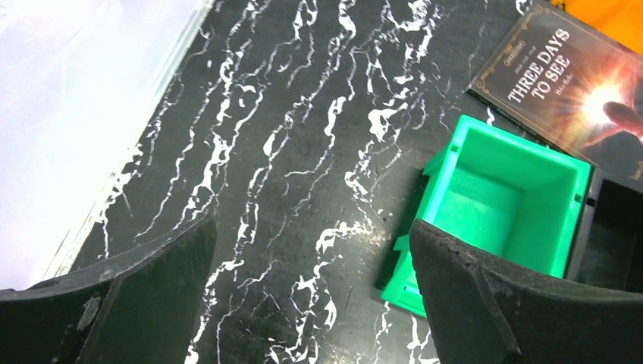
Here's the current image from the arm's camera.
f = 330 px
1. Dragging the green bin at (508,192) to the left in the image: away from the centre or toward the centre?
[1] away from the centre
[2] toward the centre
[2] toward the centre
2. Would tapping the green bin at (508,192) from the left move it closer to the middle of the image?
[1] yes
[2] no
[2] no
